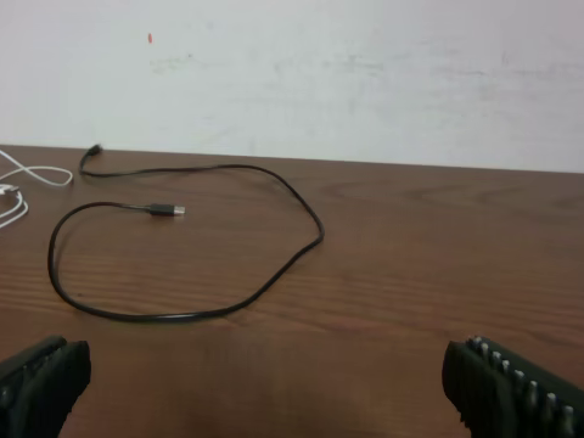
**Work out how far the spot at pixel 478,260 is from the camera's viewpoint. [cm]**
41.9 cm from the camera.

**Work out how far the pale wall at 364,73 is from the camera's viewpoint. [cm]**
55.5 cm from the camera.

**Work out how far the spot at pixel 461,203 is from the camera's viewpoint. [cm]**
52.4 cm from the camera.

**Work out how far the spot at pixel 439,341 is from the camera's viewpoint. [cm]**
32.1 cm from the camera.

